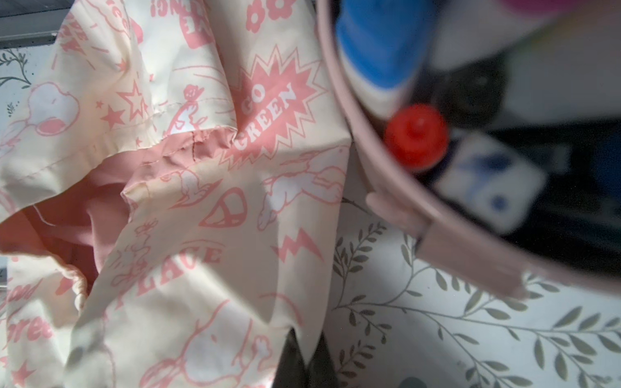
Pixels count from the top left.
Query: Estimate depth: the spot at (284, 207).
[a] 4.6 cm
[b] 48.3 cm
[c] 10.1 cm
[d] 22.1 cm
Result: [c] 10.1 cm
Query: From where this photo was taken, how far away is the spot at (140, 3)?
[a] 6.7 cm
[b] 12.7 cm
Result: [b] 12.7 cm
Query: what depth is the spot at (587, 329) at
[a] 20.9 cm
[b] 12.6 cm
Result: [b] 12.6 cm
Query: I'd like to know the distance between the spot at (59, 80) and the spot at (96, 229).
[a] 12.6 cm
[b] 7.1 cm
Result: [b] 7.1 cm
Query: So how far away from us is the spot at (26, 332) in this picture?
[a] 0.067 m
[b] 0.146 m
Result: [b] 0.146 m
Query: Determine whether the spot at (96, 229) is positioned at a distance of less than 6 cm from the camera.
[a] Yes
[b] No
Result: [b] No
